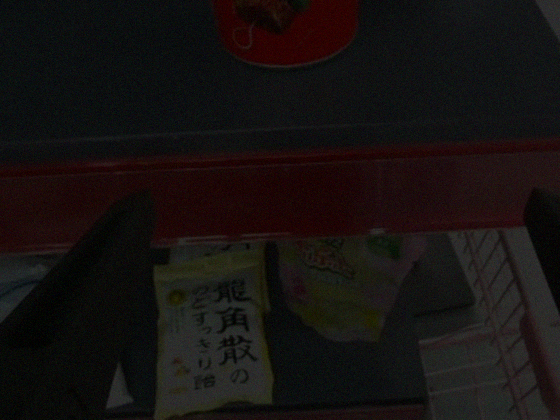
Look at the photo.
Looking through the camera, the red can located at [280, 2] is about 7.3 inches away.
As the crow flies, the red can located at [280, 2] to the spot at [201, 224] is 3.8 inches.
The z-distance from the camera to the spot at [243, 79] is 8.3 inches.
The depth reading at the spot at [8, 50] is 9.5 inches.
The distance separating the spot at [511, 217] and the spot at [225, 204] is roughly 4.9 inches.
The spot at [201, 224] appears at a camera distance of 8.2 inches.
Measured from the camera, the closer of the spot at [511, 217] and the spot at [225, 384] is the spot at [511, 217].
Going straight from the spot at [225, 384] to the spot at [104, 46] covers 12.2 inches.
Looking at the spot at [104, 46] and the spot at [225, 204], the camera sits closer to the spot at [225, 204].
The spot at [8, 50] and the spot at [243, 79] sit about 4.9 inches from each other.
